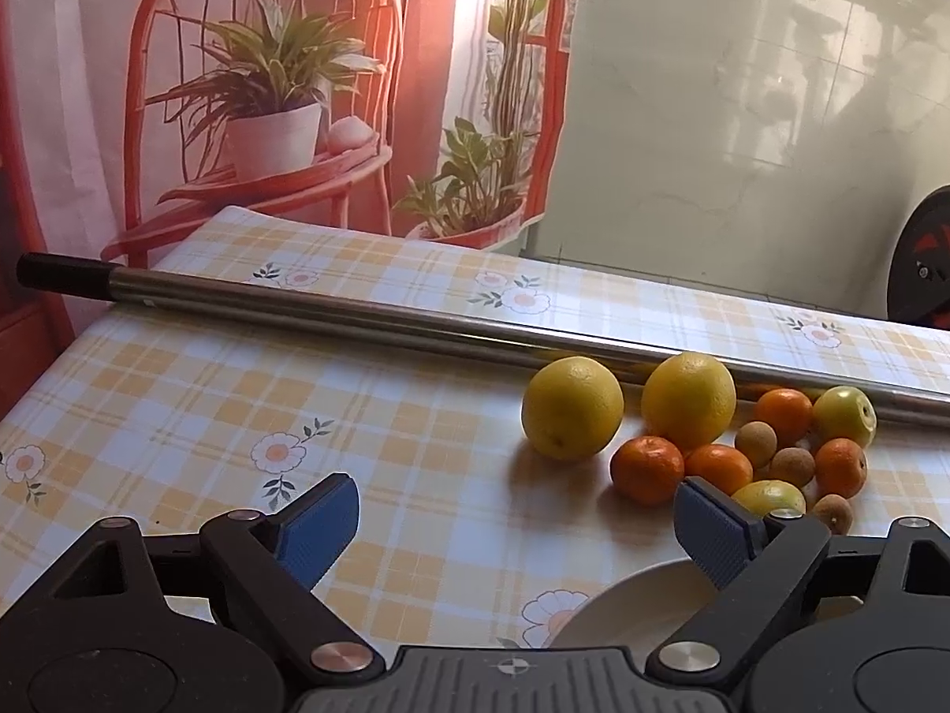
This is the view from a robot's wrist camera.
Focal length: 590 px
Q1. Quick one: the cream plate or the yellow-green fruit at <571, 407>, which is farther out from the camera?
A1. The yellow-green fruit.

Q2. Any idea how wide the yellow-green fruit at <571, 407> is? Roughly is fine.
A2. 54 mm.

